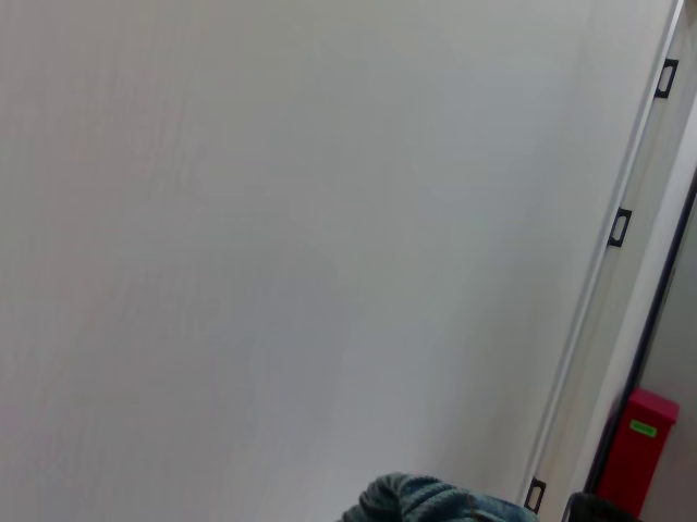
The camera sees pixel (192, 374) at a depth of 0.393m.
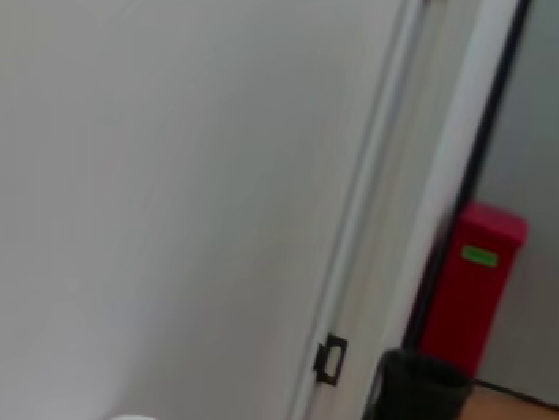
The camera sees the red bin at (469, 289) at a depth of 3.039m.
